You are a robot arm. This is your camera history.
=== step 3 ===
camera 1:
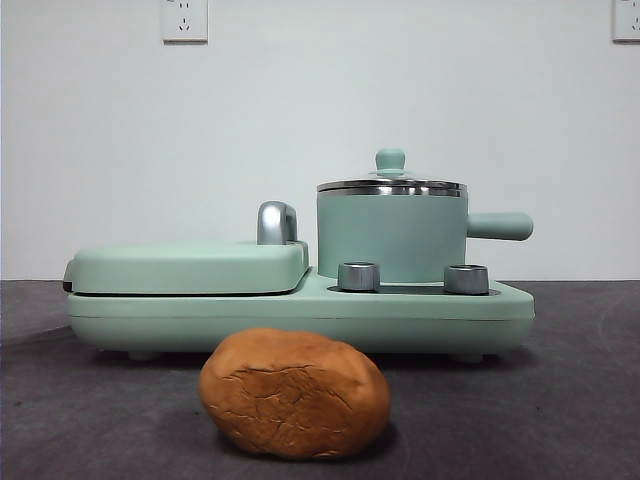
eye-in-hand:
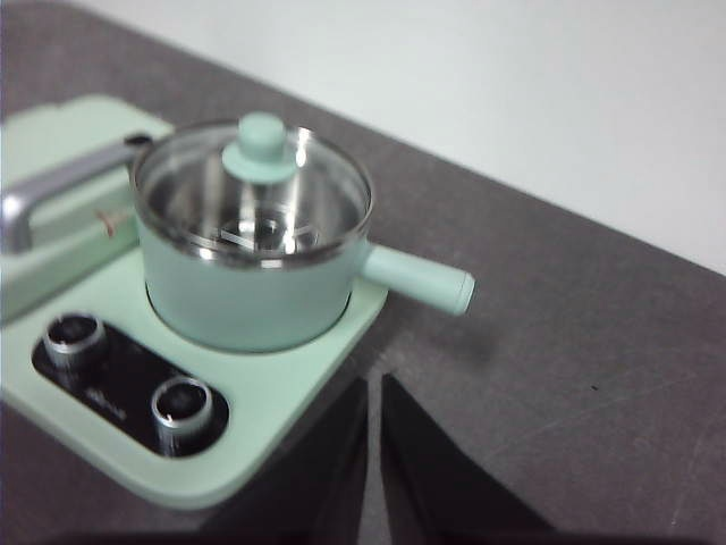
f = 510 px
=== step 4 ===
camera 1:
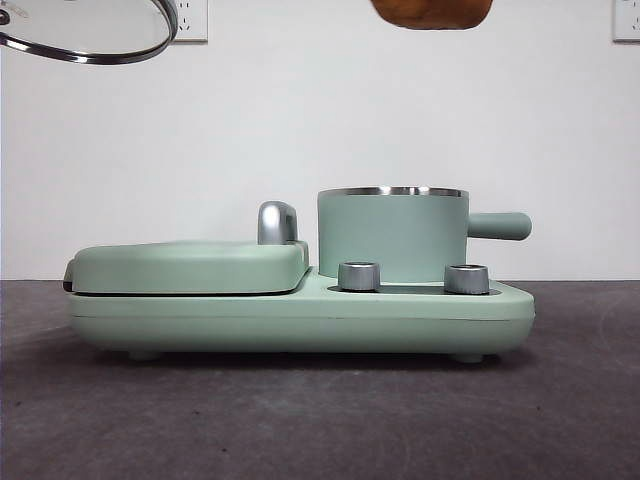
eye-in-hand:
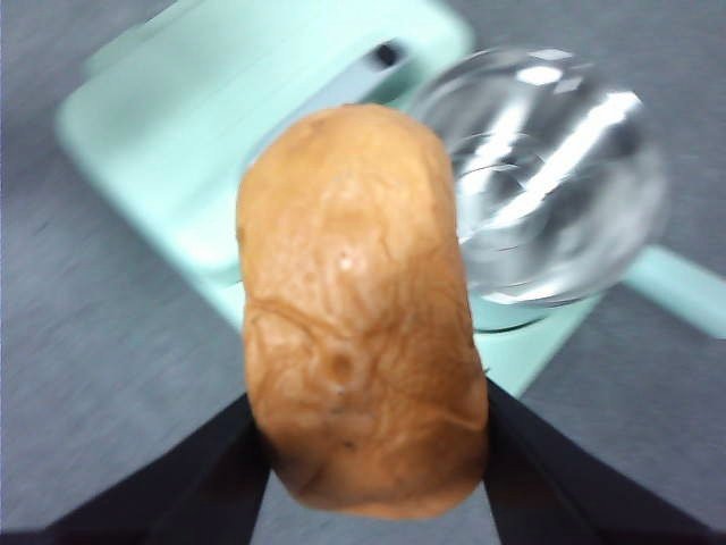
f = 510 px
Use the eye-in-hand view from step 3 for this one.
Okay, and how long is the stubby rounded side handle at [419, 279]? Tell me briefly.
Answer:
7.6 centimeters end to end.
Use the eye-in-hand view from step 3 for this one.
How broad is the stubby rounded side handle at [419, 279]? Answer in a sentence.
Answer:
It's about 2.9 centimeters across.
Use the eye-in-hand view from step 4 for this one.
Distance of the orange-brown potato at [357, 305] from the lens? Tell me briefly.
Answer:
Roughly 9.3 centimeters from the viewpoint.
